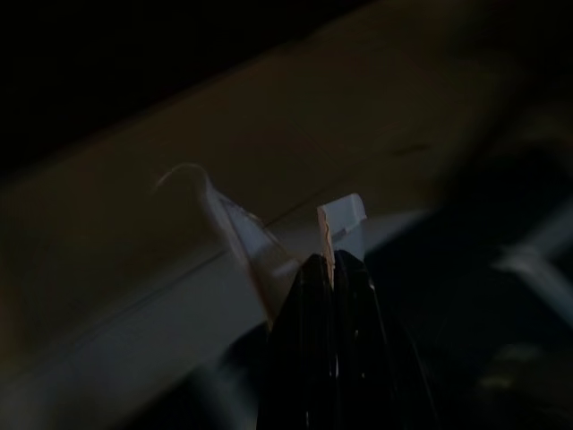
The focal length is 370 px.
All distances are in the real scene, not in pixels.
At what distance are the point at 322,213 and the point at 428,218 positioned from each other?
776mm

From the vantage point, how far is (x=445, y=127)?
92.9 centimetres

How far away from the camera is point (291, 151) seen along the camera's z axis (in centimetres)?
90.2

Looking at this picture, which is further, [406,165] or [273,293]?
[406,165]

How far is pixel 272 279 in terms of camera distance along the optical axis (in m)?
0.134

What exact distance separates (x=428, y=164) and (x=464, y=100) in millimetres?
233

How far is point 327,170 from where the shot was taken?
34.77 inches

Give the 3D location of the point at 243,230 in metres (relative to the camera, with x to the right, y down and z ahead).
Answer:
(-0.020, 0.006, 0.153)

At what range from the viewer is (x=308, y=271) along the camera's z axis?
0.098 metres

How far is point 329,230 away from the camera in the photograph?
0.415ft

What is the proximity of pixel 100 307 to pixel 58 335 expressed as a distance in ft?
0.366

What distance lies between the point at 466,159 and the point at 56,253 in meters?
1.016

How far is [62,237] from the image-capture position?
2.801 feet

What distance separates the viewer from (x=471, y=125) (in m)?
0.932

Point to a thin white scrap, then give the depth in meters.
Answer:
[342,215], 0.136 meters

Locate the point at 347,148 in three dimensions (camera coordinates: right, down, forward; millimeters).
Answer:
(143, -169, 911)

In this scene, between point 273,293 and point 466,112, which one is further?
point 466,112

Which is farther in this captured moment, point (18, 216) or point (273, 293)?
point (18, 216)
